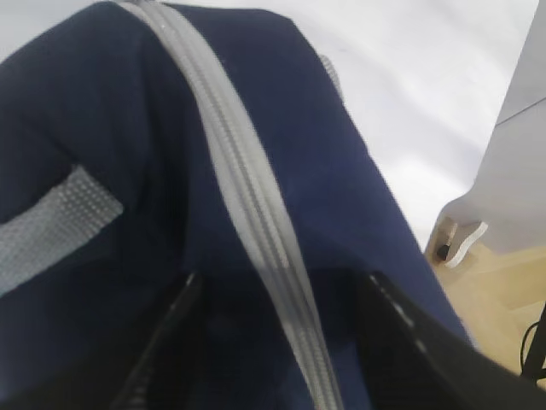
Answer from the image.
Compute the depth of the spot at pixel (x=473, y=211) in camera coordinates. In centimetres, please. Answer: 127.0 cm
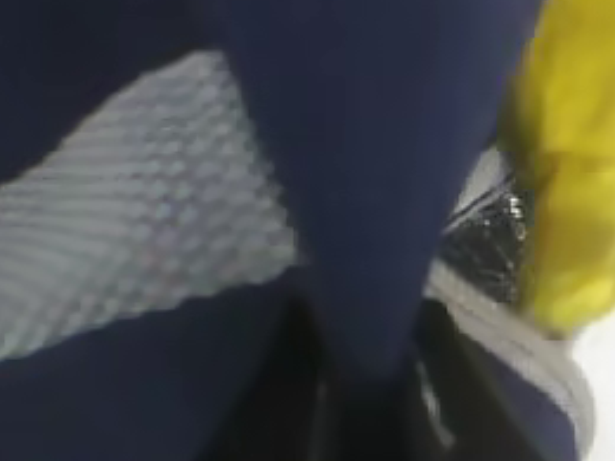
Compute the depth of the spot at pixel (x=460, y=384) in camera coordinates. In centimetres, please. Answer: 9.9 cm
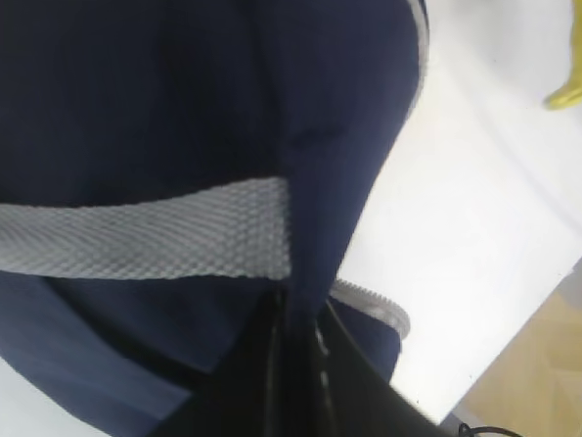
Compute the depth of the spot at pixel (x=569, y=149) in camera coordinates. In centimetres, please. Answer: 40.8 cm
